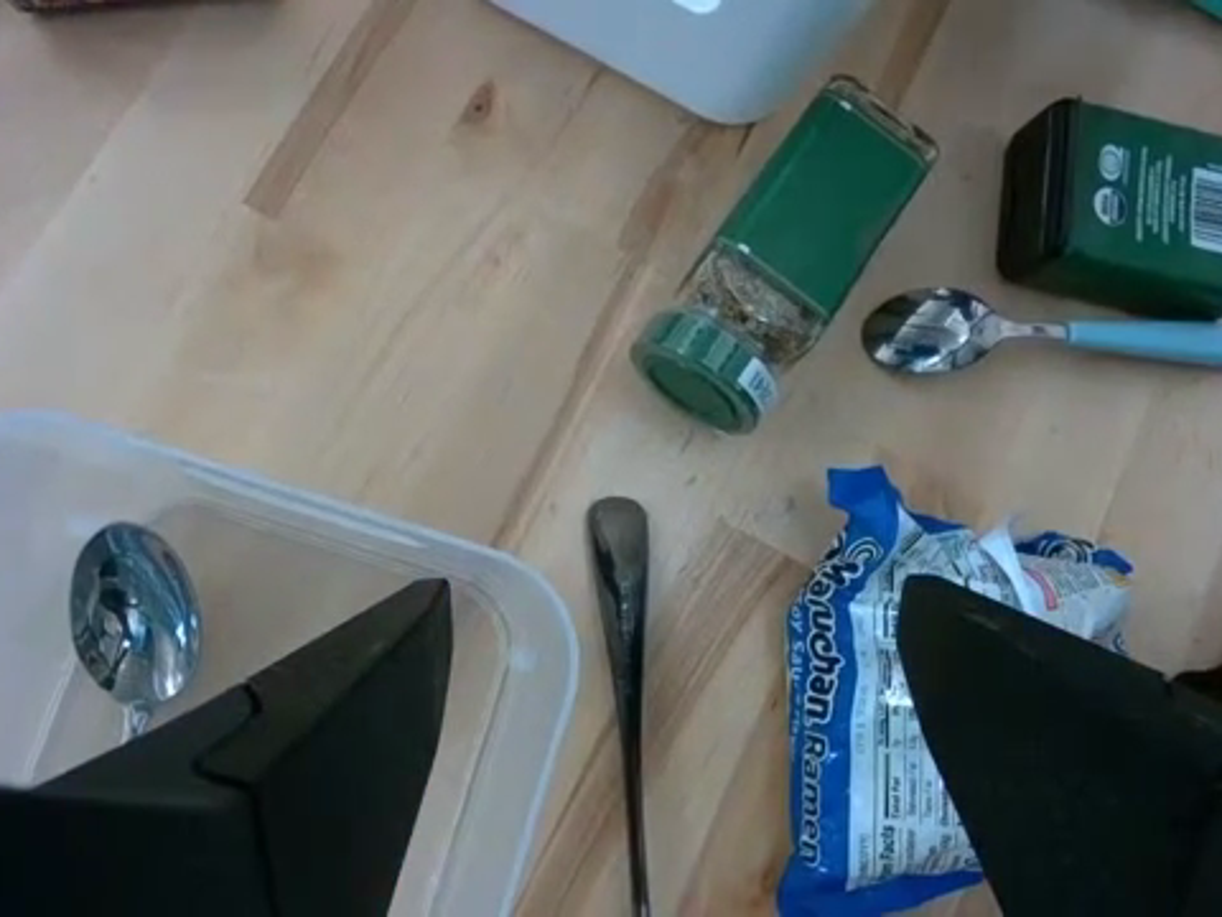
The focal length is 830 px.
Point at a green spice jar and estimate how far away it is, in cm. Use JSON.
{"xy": [767, 284], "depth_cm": 23.5}
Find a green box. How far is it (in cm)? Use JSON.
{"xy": [1136, 220], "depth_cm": 27.2}
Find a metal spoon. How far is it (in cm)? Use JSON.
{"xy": [933, 329], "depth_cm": 27.6}
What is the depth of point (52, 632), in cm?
23.3
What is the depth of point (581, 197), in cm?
27.4
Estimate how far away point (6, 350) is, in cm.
24.0
